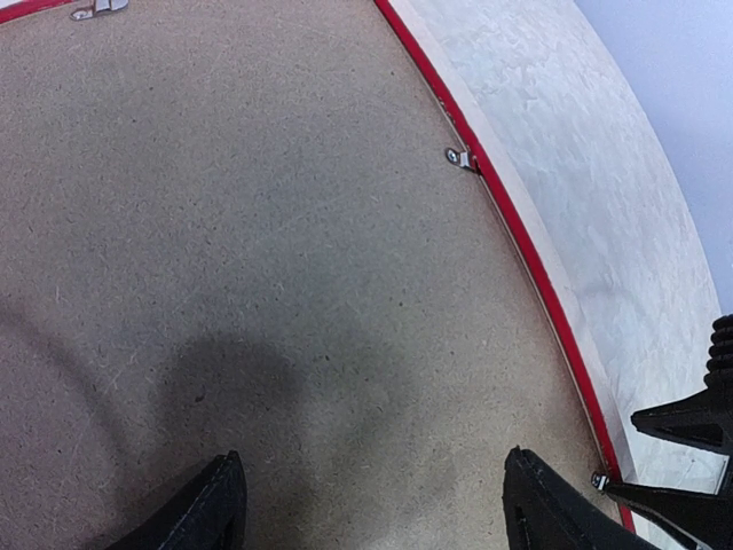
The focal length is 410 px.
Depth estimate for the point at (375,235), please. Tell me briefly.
Somewhere near 13.7 centimetres.
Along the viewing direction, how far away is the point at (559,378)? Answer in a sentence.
It's about 16.9 centimetres away.
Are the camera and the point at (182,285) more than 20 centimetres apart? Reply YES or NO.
NO.
